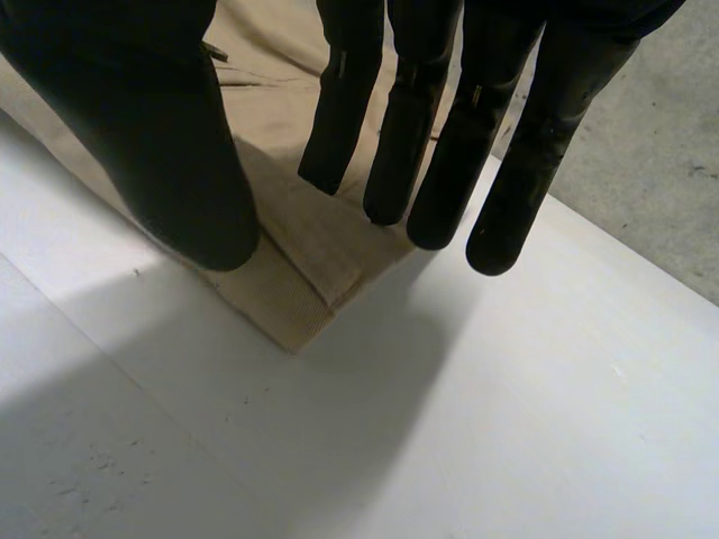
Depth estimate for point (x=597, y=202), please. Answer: ~532 millimetres
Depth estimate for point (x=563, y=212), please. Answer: ~501 millimetres
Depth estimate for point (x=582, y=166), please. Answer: ~527 millimetres
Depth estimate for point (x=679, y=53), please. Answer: ~456 millimetres
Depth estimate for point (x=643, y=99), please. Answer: ~481 millimetres
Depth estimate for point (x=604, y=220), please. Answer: ~534 millimetres
